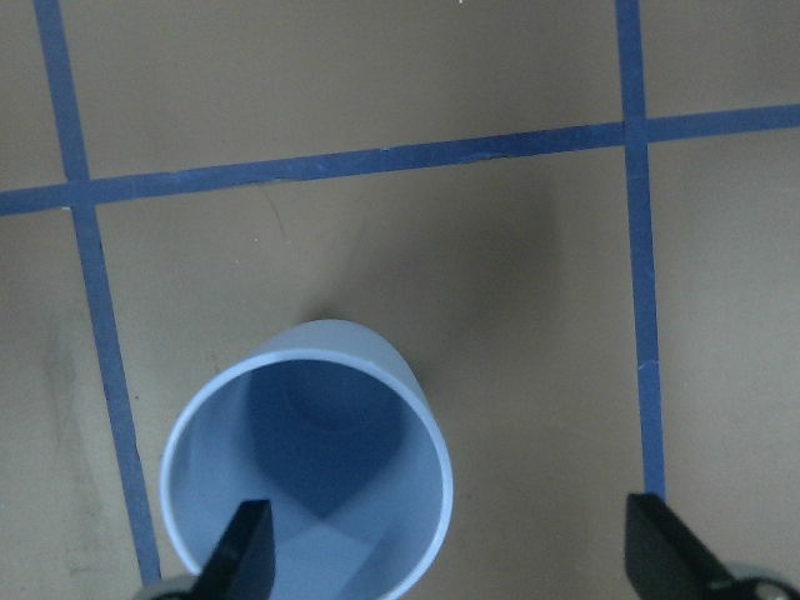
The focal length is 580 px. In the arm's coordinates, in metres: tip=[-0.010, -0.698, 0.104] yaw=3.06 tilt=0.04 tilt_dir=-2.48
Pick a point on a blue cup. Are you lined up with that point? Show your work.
Blue cup: at (308, 463)
Going straight down, the gripper lands at: (445, 509)
Error right in the picture ≈ -0.049 m
Error up in the picture ≈ -0.014 m, ignoring height (the point only appears above the landing spot because of the viewpoint)
Picture right, in the arm's axes = (cos(yaw), sin(yaw)) = (cos(3.06), sin(3.06)) = (-0.997, 0.082)
Picture up, in the arm's axes = (-sin(yaw), cos(yaw)) = (-0.082, -0.997)
Move = error right · picture right + error up · picture up = -0.049 · (-0.997, 0.082) + (-0.014) · (-0.082, -0.997) = (0.050, 0.010) m
Goal = tip + move = (-0.010, -0.698) + (0.050, 0.010) = (0.040, -0.688) m
Distance to move = √(0.050² + 0.010²) = 0.051 m
Lined up (within 0.02 m)? 0.051 ≥ 0.02, so no
